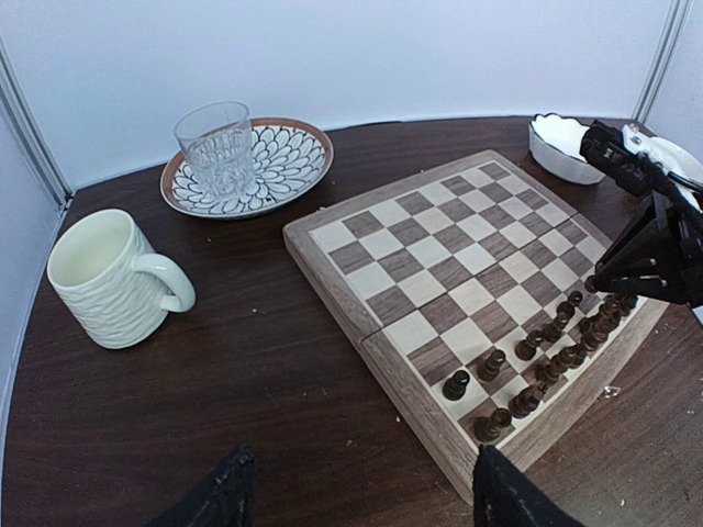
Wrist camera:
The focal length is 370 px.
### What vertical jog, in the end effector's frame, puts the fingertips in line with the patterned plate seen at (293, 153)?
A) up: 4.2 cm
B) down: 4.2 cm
A) up: 4.2 cm

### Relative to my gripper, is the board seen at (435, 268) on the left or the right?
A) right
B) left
A) right

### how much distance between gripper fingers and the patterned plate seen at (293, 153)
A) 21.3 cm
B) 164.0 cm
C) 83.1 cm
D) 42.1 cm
D) 42.1 cm

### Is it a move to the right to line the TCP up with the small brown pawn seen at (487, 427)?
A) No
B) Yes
B) Yes

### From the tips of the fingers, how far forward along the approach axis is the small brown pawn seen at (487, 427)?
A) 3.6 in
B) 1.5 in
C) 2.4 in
A) 3.6 in

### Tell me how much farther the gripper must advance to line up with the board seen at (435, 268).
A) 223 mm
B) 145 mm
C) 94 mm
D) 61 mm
A) 223 mm

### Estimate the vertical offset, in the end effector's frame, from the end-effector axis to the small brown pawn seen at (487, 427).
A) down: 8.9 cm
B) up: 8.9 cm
A) down: 8.9 cm

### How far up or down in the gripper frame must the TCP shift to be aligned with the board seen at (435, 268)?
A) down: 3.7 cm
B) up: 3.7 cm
A) down: 3.7 cm

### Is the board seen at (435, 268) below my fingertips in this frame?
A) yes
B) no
B) no

